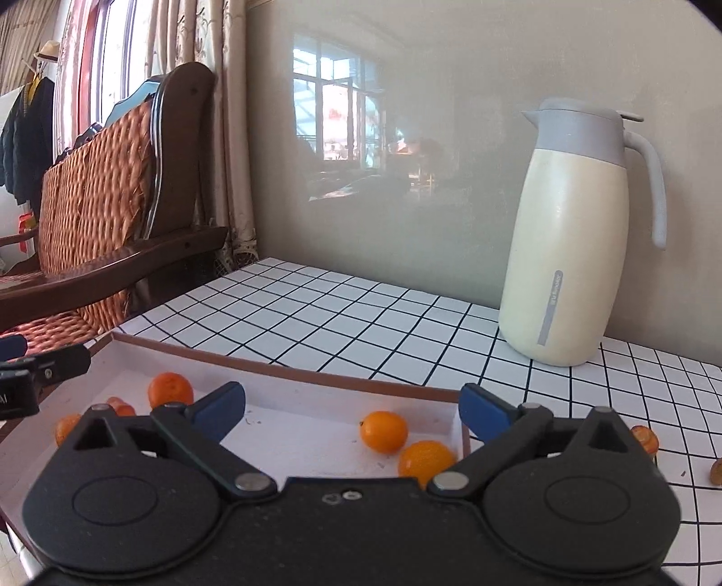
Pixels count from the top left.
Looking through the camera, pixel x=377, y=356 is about 350 mm away.
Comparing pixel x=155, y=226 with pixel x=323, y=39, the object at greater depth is pixel x=155, y=226.
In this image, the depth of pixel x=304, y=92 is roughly 508 mm.
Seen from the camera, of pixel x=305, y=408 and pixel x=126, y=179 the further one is pixel x=126, y=179.
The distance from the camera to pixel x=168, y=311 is 433 mm.
